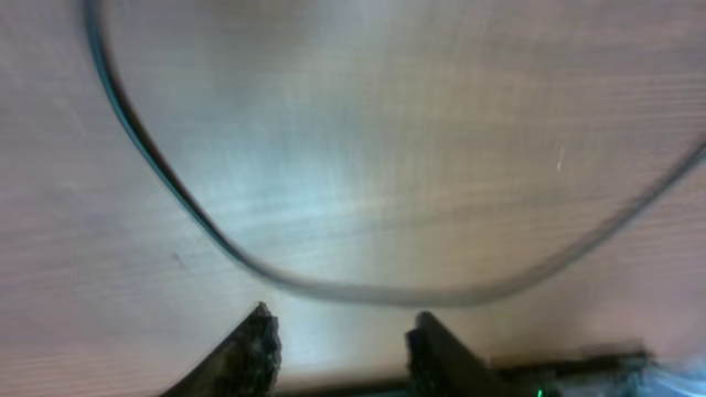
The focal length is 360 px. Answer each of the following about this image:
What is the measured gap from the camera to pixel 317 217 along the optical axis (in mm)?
205

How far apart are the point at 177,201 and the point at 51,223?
0.063 meters

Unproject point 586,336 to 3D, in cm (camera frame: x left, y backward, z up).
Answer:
(-22.9, -34.3, -13.6)

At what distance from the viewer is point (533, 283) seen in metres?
0.278

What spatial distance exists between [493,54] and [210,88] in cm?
13.1

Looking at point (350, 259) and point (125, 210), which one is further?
point (350, 259)

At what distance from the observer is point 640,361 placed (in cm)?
38.8

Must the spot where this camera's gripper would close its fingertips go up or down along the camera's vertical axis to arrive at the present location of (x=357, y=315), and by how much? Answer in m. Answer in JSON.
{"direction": "down", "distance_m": 0.053}

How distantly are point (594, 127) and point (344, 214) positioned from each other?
0.151 m

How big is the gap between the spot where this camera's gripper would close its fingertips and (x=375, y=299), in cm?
16.7

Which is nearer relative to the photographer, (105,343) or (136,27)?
(136,27)

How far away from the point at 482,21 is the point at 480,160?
0.241 ft

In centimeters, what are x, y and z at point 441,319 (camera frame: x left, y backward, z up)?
(-7.3, -28.3, -9.7)

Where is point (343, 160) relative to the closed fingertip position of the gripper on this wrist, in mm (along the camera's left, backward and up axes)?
(3, -92, 54)

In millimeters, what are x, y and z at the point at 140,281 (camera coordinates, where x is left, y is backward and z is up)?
(124, -210, -50)

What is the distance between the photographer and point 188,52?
0.146m

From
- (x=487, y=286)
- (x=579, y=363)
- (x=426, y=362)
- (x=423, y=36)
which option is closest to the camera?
(x=426, y=362)

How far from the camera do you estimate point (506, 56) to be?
6.68 inches

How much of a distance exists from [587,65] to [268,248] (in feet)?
0.648

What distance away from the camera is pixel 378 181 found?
198 mm

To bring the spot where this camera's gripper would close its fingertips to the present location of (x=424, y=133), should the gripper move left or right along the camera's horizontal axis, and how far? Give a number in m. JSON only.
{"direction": "right", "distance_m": 0.039}

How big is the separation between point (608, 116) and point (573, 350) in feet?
0.858

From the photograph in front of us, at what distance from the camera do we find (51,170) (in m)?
0.164

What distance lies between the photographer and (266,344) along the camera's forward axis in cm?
8.2

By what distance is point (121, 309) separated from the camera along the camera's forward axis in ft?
0.723

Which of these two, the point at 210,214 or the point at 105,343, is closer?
the point at 210,214

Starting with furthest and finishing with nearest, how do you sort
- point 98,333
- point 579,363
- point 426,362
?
1. point 579,363
2. point 98,333
3. point 426,362
